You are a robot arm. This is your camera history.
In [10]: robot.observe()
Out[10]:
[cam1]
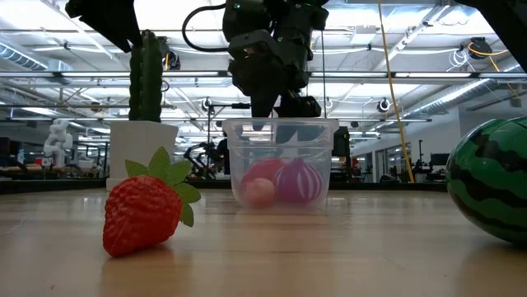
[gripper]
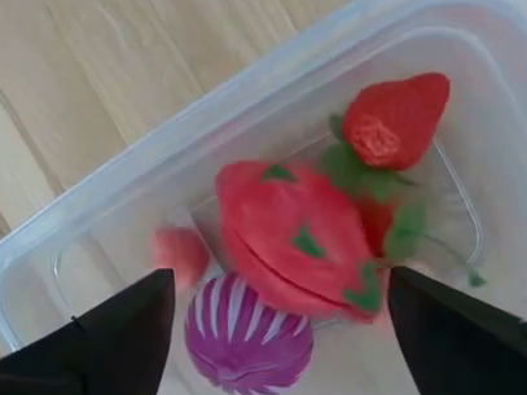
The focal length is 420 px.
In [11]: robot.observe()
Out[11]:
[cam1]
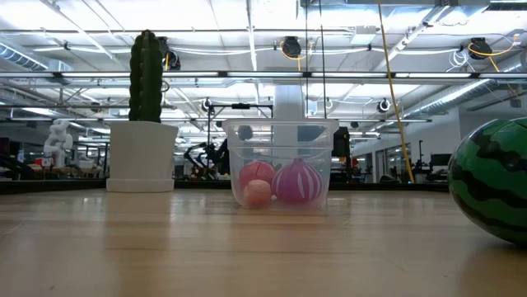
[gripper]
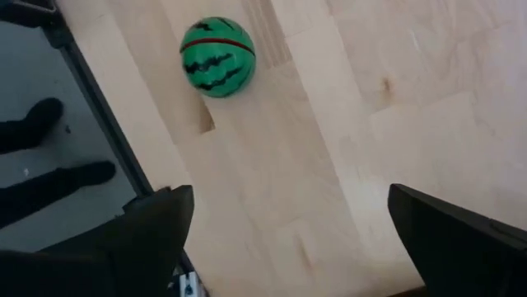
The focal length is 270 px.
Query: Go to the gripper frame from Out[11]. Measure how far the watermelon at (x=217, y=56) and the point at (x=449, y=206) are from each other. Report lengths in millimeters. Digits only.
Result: 168
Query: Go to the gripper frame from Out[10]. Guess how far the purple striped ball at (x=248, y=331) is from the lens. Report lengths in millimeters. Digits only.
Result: 158
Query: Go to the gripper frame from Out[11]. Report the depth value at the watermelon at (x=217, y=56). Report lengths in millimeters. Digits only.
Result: 193
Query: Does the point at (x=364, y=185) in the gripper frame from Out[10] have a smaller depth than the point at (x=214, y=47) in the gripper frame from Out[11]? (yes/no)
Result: Yes
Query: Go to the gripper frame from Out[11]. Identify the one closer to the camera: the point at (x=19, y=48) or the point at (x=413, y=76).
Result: point at (x=413, y=76)
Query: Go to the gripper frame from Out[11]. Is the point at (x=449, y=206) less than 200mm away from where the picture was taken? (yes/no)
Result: Yes
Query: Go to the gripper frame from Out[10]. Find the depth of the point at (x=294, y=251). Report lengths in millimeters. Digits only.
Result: 127
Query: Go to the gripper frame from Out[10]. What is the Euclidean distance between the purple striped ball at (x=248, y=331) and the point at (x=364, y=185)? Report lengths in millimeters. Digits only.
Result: 69
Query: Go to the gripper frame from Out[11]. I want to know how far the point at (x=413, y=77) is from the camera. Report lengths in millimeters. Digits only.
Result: 250
